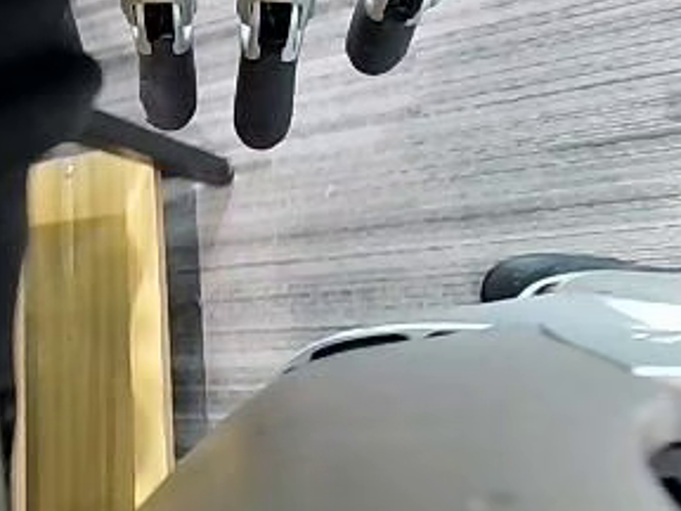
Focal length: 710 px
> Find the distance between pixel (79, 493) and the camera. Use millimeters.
That's 565 mm.
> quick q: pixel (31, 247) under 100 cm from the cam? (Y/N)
Y
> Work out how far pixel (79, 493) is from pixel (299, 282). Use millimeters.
Around 243 mm.
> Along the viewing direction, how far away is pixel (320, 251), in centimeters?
Estimated at 61.3 cm.
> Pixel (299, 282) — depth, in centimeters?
61.8 cm, roughly.
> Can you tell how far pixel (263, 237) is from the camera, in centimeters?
I'd say 63.0 cm.
